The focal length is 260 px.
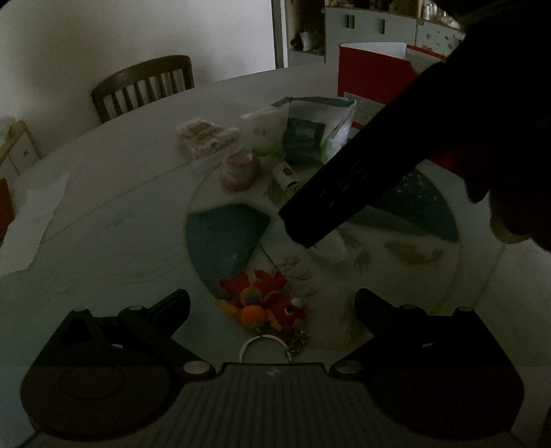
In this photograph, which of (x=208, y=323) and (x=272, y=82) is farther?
(x=272, y=82)

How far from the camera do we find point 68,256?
0.622 ft

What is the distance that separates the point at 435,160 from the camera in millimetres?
257

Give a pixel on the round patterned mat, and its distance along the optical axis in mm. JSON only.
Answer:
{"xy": [406, 254], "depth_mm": 177}

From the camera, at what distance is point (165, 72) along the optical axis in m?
0.873

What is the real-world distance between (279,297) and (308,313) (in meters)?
0.022

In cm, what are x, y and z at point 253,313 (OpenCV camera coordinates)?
(-1.1, 4.7, 14.0)

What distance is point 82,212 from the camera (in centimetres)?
23.1

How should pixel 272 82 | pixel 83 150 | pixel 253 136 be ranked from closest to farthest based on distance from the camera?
pixel 253 136 → pixel 83 150 → pixel 272 82

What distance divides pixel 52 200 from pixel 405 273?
40.8cm

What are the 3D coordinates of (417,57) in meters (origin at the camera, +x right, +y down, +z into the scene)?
(0.290, -0.349, 0.372)

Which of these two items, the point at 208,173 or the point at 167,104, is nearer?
the point at 208,173

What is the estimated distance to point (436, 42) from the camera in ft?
4.053

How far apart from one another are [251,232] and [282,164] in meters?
0.072

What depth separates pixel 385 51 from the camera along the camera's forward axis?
0.330 meters

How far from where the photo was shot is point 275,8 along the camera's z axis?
84.38 inches

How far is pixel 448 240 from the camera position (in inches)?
7.21

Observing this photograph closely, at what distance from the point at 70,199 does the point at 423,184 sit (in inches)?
16.18

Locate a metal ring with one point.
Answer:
(265, 348)
